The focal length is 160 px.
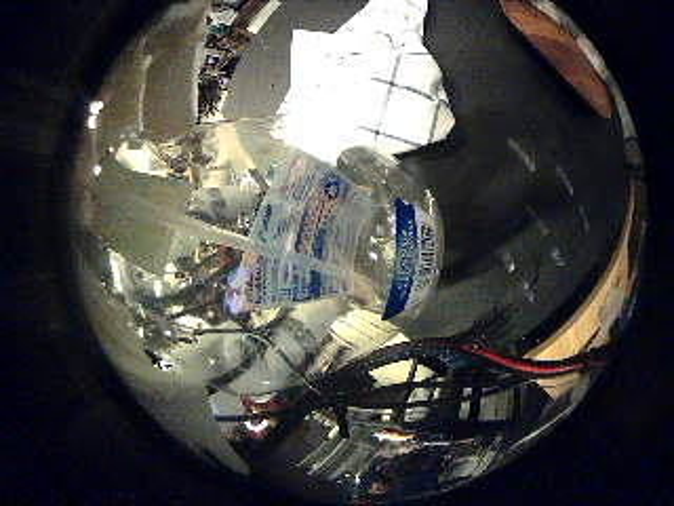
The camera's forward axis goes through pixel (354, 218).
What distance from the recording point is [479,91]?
13.2 cm

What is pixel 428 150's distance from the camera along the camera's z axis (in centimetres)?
18.0

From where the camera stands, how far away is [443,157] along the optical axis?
0.17m

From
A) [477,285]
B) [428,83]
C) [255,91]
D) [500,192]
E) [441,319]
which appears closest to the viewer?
[428,83]

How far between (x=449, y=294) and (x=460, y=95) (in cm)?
26.8

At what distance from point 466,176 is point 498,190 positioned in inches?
1.74

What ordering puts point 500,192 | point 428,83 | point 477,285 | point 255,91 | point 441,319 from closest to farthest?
point 428,83
point 500,192
point 477,285
point 441,319
point 255,91

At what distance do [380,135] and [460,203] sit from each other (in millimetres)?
124

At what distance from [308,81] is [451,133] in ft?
0.81

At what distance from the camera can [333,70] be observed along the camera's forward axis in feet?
0.60

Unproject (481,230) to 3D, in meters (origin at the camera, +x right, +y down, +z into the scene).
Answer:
(0.150, 0.021, 0.166)

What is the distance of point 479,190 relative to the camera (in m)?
0.16

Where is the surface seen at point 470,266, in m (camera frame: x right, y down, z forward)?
(0.146, 0.070, 0.177)

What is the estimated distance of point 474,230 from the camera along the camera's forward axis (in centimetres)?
17.0

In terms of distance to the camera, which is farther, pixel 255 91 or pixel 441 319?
pixel 255 91

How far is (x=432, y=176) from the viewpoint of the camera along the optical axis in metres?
0.18

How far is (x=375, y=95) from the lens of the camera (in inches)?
5.71

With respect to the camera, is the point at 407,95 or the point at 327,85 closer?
the point at 407,95

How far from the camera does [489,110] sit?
13.3 cm

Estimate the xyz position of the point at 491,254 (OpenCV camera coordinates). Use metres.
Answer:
(0.169, 0.051, 0.162)

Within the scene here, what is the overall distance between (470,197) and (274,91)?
1.451 feet

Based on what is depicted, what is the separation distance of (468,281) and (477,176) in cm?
14.0

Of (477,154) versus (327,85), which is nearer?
(477,154)
